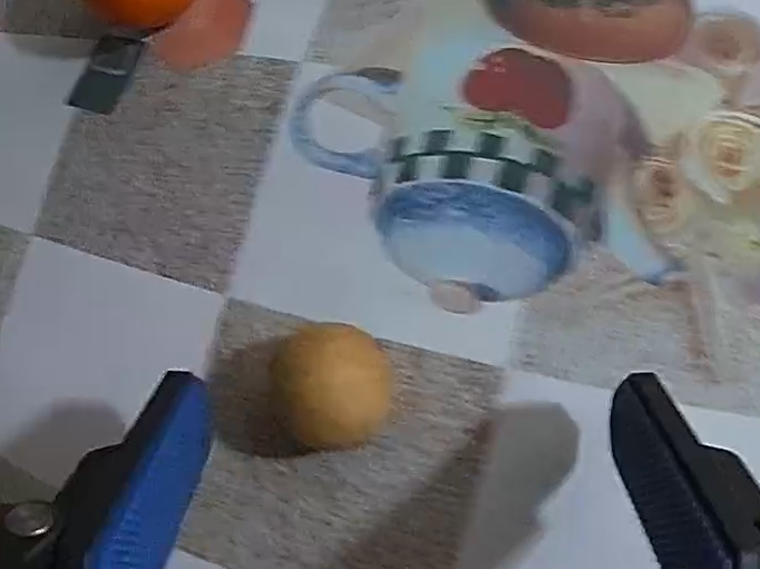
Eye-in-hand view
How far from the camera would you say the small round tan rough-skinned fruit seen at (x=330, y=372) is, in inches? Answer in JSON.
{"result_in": 4.8}
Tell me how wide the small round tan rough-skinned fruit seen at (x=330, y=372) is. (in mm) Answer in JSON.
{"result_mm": 22}
